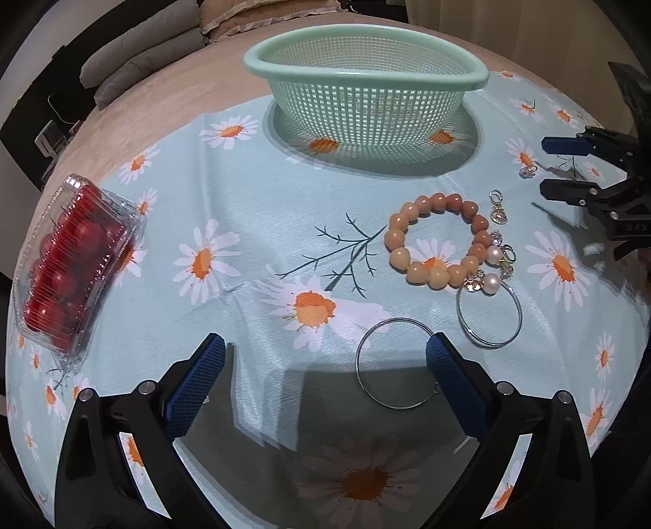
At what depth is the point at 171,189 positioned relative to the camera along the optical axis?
0.554 ft

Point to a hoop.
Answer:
(396, 362)

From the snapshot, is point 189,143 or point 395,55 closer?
point 189,143

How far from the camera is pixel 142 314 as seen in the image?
0.124m

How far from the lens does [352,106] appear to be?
123 millimetres

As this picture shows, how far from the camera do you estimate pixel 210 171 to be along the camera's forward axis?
0.556 feet

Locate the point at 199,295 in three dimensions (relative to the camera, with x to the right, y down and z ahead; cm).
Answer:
(-6.9, 1.7, 12.5)

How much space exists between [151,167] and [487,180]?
0.294 m

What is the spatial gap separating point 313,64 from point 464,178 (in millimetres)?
198

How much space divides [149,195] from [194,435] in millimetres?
188

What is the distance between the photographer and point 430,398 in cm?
9.2

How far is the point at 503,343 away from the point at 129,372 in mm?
206

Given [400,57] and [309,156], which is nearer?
[309,156]

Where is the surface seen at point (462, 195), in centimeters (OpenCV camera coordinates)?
(9.0, -4.5, 14.2)

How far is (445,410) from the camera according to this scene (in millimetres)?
88

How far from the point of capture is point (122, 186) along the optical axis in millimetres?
191

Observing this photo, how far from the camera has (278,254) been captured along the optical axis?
13.2cm

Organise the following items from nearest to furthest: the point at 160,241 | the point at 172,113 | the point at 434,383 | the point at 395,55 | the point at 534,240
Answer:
the point at 434,383
the point at 534,240
the point at 160,241
the point at 395,55
the point at 172,113
